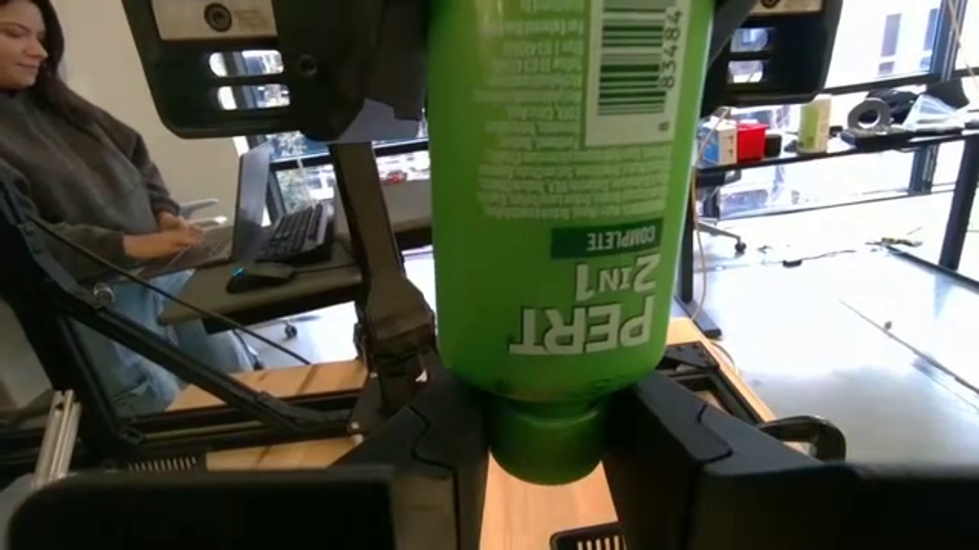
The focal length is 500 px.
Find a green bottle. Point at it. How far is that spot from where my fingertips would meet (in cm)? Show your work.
Where the fingertips would meet: pixel (547, 359), depth ≈ 10.9 cm
Green bottle: pixel (566, 77), depth ≈ 6.2 cm
Ahead = object depth − fingertip depth = 6.2 − 10.9 = -4.7 cm
Right of the fingertips ≈ -0.2 cm
Down from the fingertips ≈ -4.3 cm
Total distance = √(ahead² + right² + down²) = √((-4.7)² + (-0.2)² + (-4.3)²) = 6.4 cm
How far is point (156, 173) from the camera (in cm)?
140.0
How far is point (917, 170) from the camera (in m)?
3.56
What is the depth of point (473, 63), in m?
0.07
